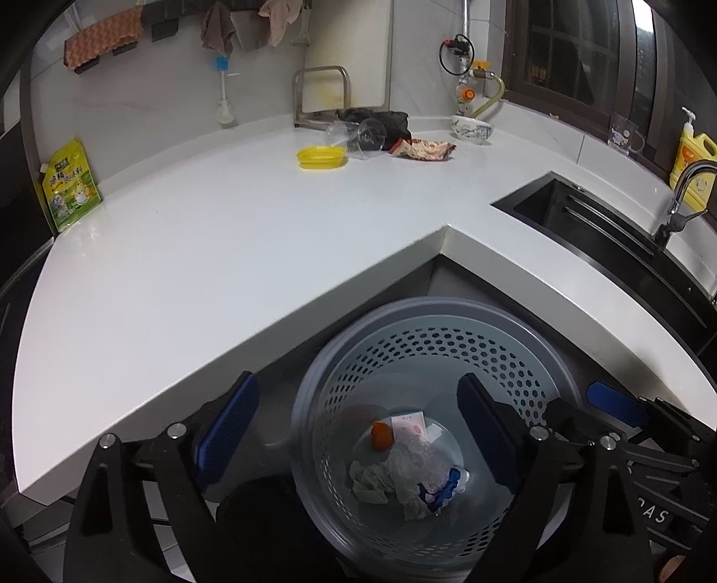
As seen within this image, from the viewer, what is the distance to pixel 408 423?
39.8 centimetres

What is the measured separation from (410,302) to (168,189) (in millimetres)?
419

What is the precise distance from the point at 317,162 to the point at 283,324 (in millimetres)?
279

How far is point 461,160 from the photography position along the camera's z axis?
43.7 centimetres

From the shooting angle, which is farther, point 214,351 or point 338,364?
point 338,364

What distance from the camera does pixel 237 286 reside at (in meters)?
0.187

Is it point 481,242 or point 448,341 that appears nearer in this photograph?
point 481,242

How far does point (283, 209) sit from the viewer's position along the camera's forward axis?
0.890 feet

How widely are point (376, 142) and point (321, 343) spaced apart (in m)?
0.351

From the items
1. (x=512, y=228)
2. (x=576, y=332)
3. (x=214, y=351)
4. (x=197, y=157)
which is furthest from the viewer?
(x=197, y=157)

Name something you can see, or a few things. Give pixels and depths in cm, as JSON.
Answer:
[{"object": "worktop", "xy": [224, 251], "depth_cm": 21.8}]

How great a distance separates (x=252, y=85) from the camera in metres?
0.486

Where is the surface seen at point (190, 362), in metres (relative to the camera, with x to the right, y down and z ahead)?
(-0.102, 0.037, 0.141)

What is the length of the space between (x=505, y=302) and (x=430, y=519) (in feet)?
1.061

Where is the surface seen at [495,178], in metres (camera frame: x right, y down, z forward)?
(0.227, -0.203, 0.384)

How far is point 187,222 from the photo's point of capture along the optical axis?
25.9 centimetres

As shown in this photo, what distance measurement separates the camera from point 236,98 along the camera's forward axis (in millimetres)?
484

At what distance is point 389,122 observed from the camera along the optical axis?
1.192 feet
